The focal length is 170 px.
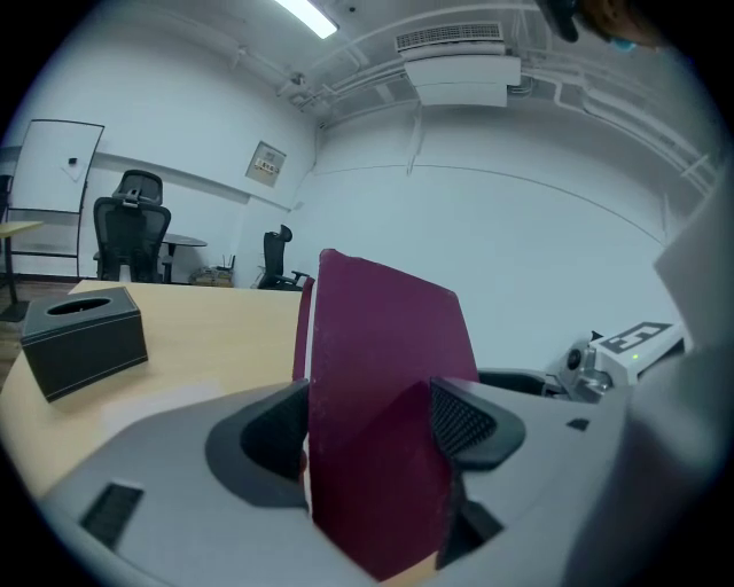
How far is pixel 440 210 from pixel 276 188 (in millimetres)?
2257

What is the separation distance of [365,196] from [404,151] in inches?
25.82

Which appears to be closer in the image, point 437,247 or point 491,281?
point 491,281

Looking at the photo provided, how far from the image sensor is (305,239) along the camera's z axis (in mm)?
2275

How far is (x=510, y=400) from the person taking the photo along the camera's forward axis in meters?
0.049

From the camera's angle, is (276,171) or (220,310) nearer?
(220,310)

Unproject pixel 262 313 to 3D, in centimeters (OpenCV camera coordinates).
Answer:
(-34.7, 6.4, 52.1)

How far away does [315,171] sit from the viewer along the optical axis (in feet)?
7.450

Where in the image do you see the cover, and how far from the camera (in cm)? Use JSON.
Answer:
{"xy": [379, 380], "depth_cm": 8.2}

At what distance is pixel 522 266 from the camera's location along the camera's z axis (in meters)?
0.984

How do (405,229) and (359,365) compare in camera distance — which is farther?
(405,229)

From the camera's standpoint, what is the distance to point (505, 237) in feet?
3.453

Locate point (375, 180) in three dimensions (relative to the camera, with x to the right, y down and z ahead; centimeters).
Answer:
(9.8, -125.8, 170.5)

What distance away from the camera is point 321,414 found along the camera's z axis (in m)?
0.063

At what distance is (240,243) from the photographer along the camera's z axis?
2.069 m

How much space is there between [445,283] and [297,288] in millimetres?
1644

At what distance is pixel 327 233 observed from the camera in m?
2.053

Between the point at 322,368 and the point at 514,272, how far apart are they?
57.06 inches
